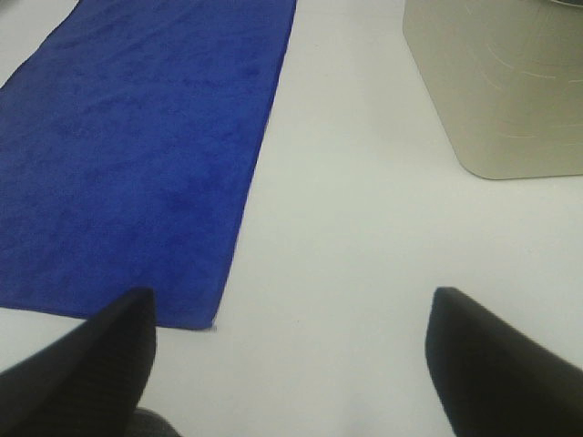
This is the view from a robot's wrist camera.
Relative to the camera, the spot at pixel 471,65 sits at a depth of 0.416 m.
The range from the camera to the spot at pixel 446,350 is 0.108 m.
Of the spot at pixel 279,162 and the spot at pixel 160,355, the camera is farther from the spot at pixel 279,162.
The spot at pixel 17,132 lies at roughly 0.499 m from the camera.
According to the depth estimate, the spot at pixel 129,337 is 0.101 m from the camera.
